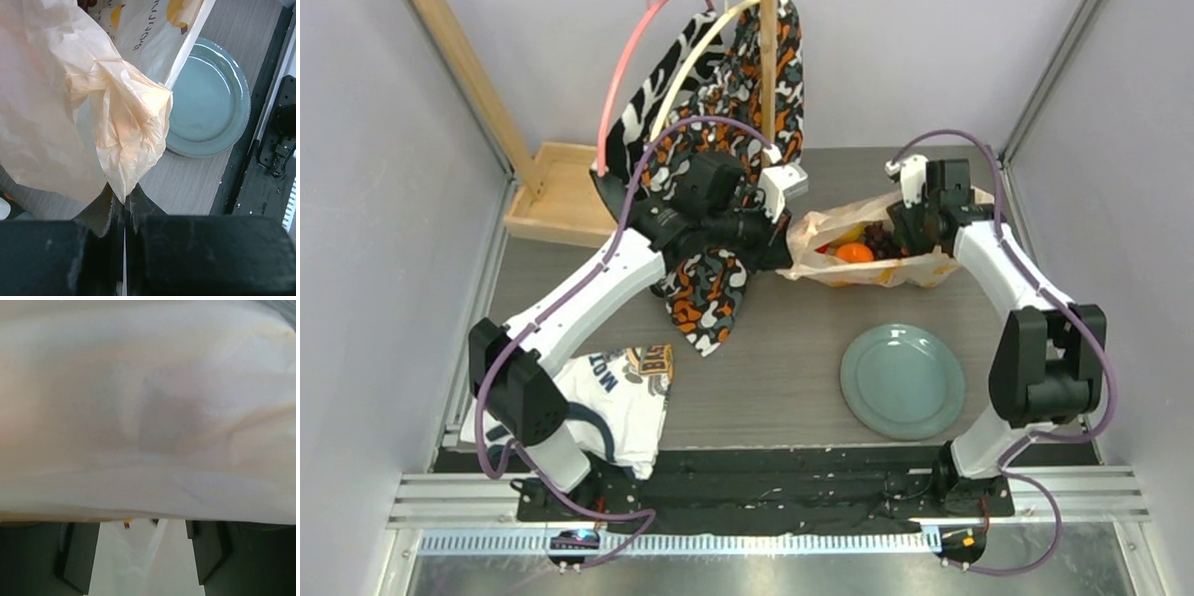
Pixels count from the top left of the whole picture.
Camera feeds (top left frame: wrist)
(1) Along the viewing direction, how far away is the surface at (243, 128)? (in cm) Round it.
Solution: 45
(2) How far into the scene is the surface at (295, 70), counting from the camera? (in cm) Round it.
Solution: 54
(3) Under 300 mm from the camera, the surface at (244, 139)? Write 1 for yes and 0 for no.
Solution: 0
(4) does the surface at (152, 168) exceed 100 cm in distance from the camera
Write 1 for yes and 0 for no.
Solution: 0
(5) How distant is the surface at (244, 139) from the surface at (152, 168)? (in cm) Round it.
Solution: 20
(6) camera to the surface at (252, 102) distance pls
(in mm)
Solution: 499
